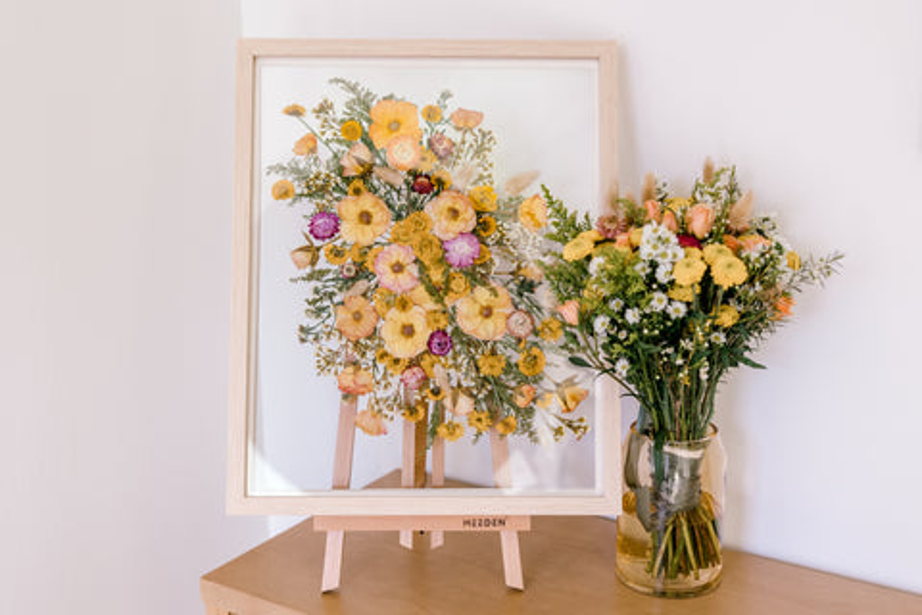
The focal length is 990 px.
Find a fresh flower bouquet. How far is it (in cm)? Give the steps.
Pixel: (673, 337)
Edge pixels: (661, 587), (707, 164)
Size in pixels = √((707 - 661)² + (587 - 164)²) = 425 px
True size ≈ 46.5 cm
Distance = focal length · true size / size in pixels = 990 · 46.5 / 425 = 108.3 cm
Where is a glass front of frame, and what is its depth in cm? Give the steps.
Pixel: (277, 227)
Edge pixels: (346, 496), (461, 58)
Size in pixels = √((461 - 346)² + (496 - 58)²) = 453 px
True size ≈ 53.8 cm
Distance = focal length · true size / size in pixels = 990 · 53.8 / 453 = 117.6 cm
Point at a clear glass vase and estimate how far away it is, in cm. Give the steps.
Pixel: (671, 516)
Edge pixels: (667, 594), (675, 442)
Size in pixels = √((675 - 667)² + (594 - 442)²) = 152 px
True size ≈ 17.4 cm
Distance = focal length · true size / size in pixels = 990 · 17.4 / 152 = 113.3 cm
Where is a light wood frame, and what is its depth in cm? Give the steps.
Pixel: (246, 295)
Edge pixels: (400, 41), (404, 514)
Size in pixels = √((404 - 400)² + (514 - 41)²) = 473 px
True size ≈ 55.2 cm
Distance = focal length · true size / size in pixels = 990 · 55.2 / 473 = 115.5 cm
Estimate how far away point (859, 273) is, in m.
1.152
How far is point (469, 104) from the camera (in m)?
1.182
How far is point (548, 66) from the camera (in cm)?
118.9
